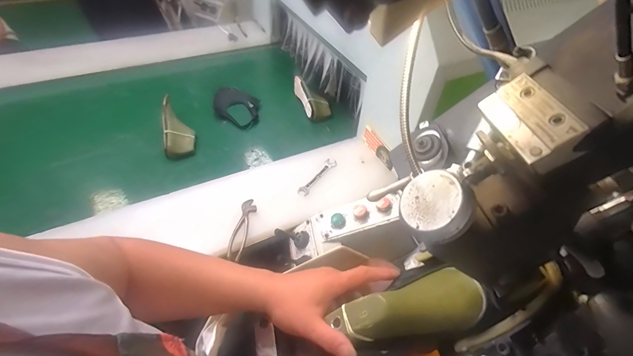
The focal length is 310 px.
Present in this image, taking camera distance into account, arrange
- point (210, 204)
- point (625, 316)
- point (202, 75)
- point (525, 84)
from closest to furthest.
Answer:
point (525, 84) < point (625, 316) < point (210, 204) < point (202, 75)

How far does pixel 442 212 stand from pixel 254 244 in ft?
2.235

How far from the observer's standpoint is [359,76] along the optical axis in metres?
1.011

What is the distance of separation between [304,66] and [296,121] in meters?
0.257

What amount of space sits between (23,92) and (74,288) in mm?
1474

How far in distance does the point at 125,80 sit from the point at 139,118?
237mm

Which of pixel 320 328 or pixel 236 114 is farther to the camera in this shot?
pixel 236 114

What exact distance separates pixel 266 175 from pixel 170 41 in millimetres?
1052

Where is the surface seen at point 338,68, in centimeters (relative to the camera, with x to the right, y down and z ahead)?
(7.6, -38.8, 110.1)

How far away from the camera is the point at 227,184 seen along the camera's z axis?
0.922 m

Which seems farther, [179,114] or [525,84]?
[179,114]

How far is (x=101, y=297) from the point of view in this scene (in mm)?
261

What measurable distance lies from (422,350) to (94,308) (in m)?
0.330

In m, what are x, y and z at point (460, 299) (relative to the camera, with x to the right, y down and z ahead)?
(0.152, 0.128, 0.328)

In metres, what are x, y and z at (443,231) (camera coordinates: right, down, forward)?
(0.077, 0.033, 0.189)

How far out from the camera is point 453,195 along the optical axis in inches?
7.53

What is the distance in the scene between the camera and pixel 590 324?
277 mm

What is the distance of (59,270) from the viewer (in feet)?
0.802

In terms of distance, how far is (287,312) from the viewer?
1.199 feet

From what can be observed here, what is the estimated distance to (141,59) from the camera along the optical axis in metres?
1.489

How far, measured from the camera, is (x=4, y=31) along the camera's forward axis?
1454 mm

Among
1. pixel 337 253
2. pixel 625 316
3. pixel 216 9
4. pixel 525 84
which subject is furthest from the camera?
pixel 216 9
